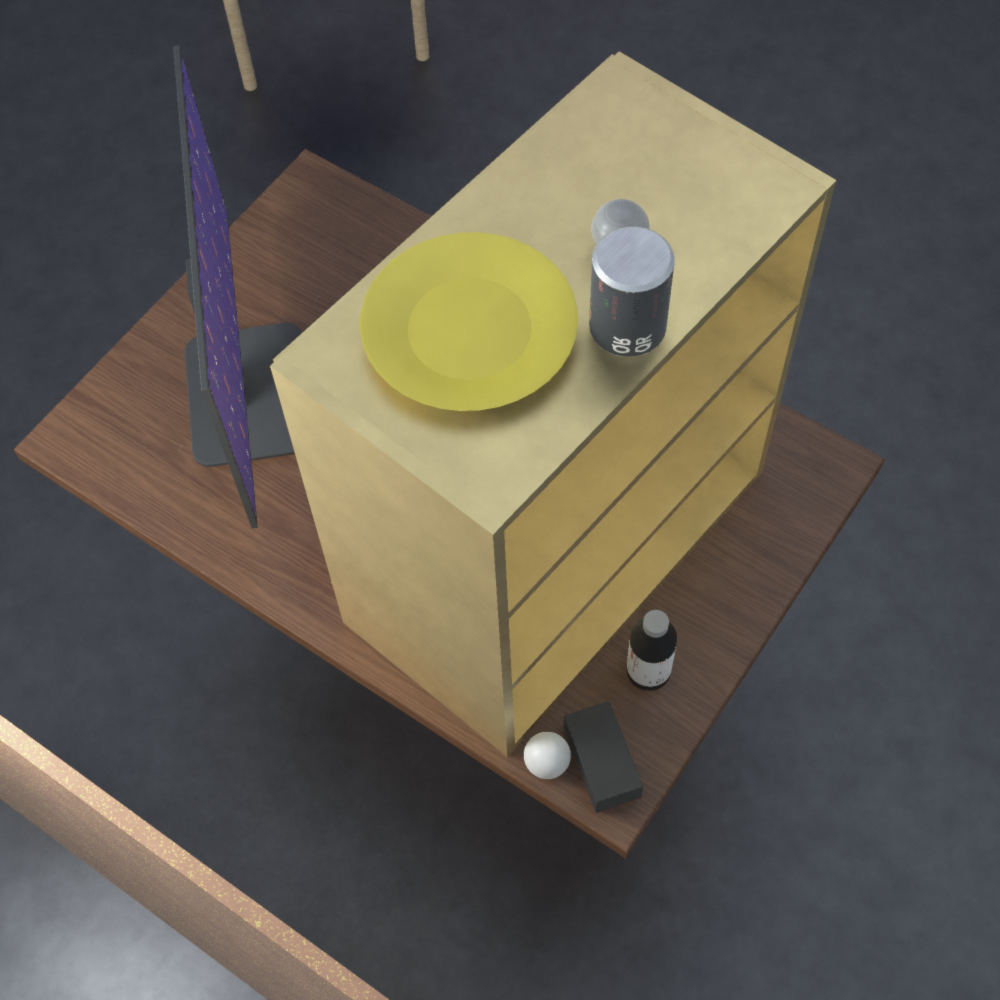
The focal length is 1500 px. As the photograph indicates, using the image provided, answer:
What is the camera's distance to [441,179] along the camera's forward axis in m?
3.113

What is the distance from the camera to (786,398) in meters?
2.832

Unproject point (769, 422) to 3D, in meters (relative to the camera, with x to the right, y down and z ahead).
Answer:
(0.342, -0.098, 1.908)

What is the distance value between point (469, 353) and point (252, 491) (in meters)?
0.586

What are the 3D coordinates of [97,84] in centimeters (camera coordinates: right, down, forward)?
(-87.6, -90.4, 326.8)

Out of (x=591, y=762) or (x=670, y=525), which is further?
(x=670, y=525)

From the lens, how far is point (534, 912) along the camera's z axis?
2.380m

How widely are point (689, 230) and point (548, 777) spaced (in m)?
0.693

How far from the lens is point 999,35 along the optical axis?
3269 millimetres

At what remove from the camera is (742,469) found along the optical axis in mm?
2028

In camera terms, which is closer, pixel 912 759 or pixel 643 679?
pixel 643 679

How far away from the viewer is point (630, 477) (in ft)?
5.196

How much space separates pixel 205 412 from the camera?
6.893 feet

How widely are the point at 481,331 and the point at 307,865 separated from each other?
1274 mm

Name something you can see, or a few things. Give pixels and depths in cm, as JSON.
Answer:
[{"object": "ball", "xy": [547, 755], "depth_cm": 179.9}, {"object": "can", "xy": [630, 291], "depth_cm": 133.2}]

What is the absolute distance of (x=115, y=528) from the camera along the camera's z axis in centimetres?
273.5

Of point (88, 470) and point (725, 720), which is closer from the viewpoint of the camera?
point (88, 470)

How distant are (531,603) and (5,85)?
2.162 metres
